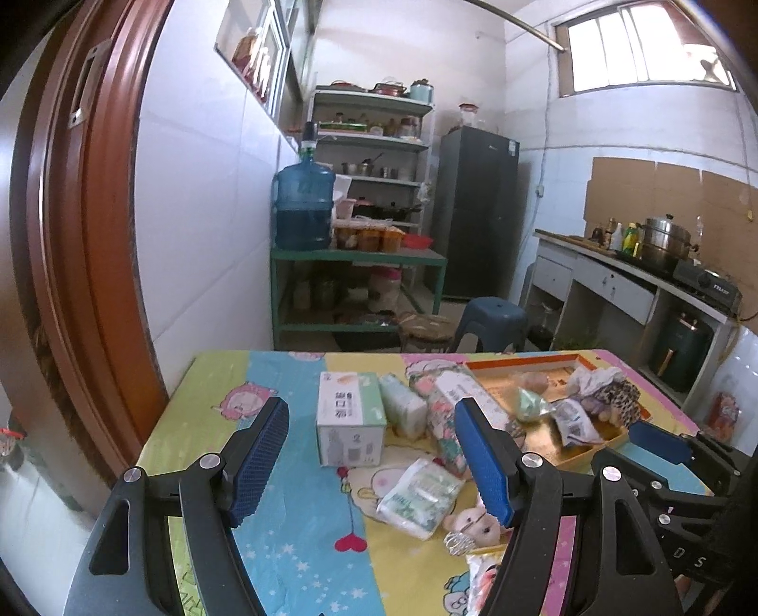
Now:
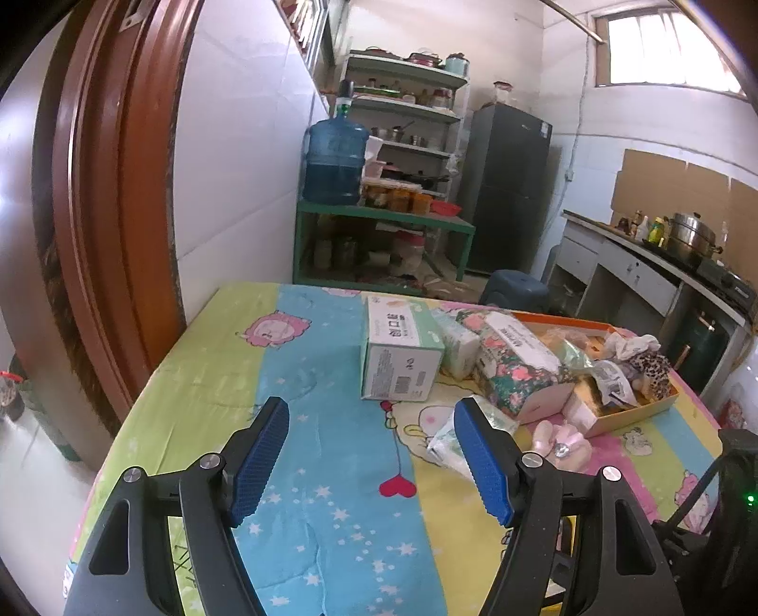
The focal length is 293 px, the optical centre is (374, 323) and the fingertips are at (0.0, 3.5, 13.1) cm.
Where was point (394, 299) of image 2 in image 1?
[345, 374]
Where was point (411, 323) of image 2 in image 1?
[357, 401]
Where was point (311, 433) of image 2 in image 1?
[278, 501]
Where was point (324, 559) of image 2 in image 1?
[291, 601]
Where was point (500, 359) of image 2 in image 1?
[446, 423]
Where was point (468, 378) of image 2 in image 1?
[422, 437]
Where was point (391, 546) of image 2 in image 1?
[345, 591]
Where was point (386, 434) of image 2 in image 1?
[341, 497]
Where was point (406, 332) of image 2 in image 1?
[351, 412]
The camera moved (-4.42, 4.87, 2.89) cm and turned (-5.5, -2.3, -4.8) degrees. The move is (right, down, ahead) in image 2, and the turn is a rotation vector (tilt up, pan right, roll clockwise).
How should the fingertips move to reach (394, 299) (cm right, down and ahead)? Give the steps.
Same point in image 1: (345, 374)
Lens distortion: small
Corrected for the turn = (345, 374) rotated by (5.5, 2.3, 4.8) degrees = (354, 343)
Parallax in y = 343 - 299 = 44 px
Pixels from centre = 343 - 323 = 20 px
Depth = (focal length × move down - pixels from centre × move ahead) / parallax = (293 × 4.87 - 20 × 2.89) / 44 = (1426.91 - 57.8) / 44 = 1369.11 / 44 = 31.1 cm
Right of the camera = (x - centre x) × depth / focal length = (394 - 374) × 31.1 / 293 = 2.1 cm
Down from the camera = (y - centre y) × depth / focal length = (299 - 323) × 31.1 / 293 = -2.5 cm
From the fingertips = (right, down, depth) - fingertips = (2.1, -2.5, 31.1) - (0.0, 3.5, 13.1) = (2.1, -6.0, 18.0) cm
Between the fingers? no
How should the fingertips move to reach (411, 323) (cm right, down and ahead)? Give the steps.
Same point in image 1: (357, 401)
Lens distortion: small
Corrected for the turn = (357, 401) rotated by (5.5, 2.3, 4.8) degrees = (364, 370)
Parallax in x = 364 - 411 = -47 px
Pixels from centre = 364 - 374 = -10 px
Depth = (focal length × move right - pixels from centre × move ahead) / parallax = (293 × (-4.42) - (-10) × 2.89) / (-47) = (-1295.06 - (-28.9)) / (-47) = -1266.16 / (-47) = 26.9 cm
Right of the camera = (x - centre x) × depth / focal length = (411 - 374) × 26.9 / 293 = 3.4 cm
Down from the camera = (y - centre y) × depth / focal length = (323 - 323) × 26.9 / 293 = 0.0 cm
From the fingertips = (right, down, depth) - fingertips = (3.4, 0.0, 26.9) - (0.0, 3.5, 13.1) = (3.4, -3.5, 13.8) cm
Between the fingers? no
